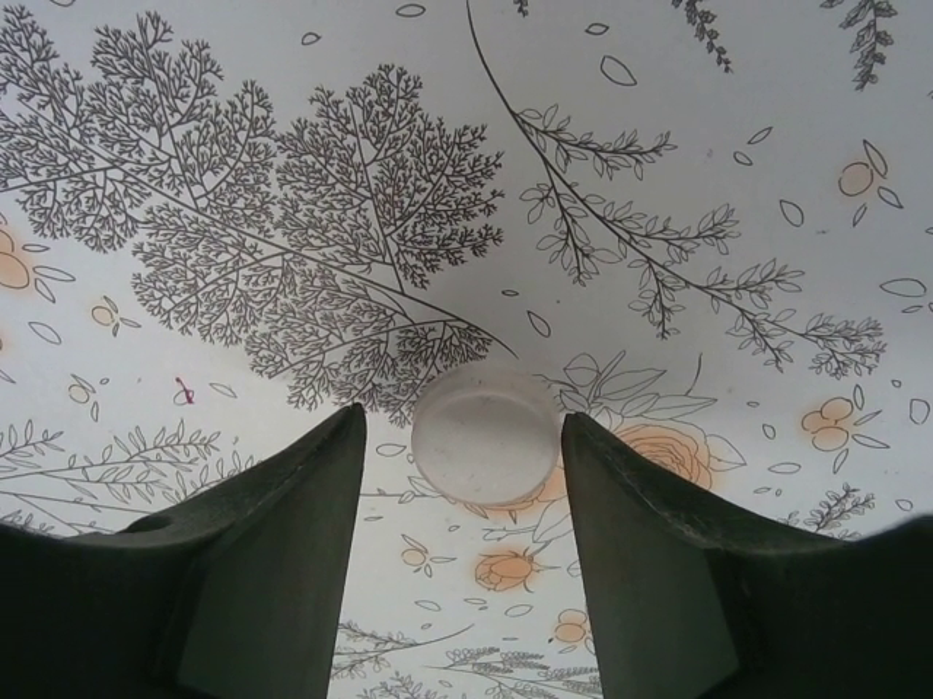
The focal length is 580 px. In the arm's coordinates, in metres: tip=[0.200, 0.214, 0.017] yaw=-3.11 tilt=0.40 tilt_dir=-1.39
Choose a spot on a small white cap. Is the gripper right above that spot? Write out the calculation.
Small white cap: pixel (487, 421)
Spot straight below the gripper: (462, 420)
Offset right in the image ~ 0.006 m
Offset up in the image ~ 0.008 m
Image right, in the arm's axes = (cos(yaw), sin(yaw)) = (cos(-3.11), sin(-3.11)) = (-1.000, -0.032)
Image up, in the arm's axes = (-sin(yaw), cos(yaw)) = (0.032, -1.000)
Move = offset right * image right + offset up * image up = 0.006 * (-1.000, -0.032) + 0.008 * (0.032, -1.000) = (-0.006, -0.008) m
Target = tip + move = (0.200, 0.214) + (-0.006, -0.008) = (0.194, 0.206) m
Length of the move = sqrt((-0.006)**2 + (-0.008)**2) = 0.010 m
Lined up (within 0.02 m)? 0.010 < 0.02, so yes
